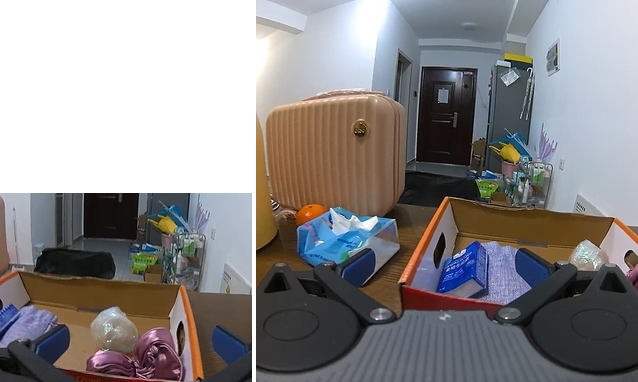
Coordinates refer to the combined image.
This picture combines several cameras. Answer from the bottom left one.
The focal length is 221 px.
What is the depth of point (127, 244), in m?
4.548
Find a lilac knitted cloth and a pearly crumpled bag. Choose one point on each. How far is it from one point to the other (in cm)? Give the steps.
Lilac knitted cloth: at (29, 325), depth ≈ 28.9 cm
Pearly crumpled bag: at (113, 329), depth ≈ 27.9 cm
Difference in the image plane ≈ 12.9 cm
Depth difference = 28.9 - 27.9 = 1.0 cm
Distance = √(difference in the image plane² + depth difference²) = √(12.9² + 1.0²) = 12.9 cm
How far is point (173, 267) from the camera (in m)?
2.136
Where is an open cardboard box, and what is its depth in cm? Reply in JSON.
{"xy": [100, 289], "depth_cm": 39.7}
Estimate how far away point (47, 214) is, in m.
2.968
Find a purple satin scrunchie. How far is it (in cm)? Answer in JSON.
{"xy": [141, 359], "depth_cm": 22.4}
